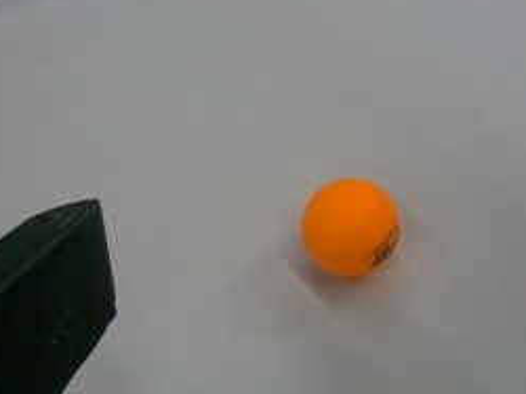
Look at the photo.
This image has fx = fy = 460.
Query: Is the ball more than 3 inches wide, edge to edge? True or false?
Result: False
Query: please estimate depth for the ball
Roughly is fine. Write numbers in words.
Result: Seven inches
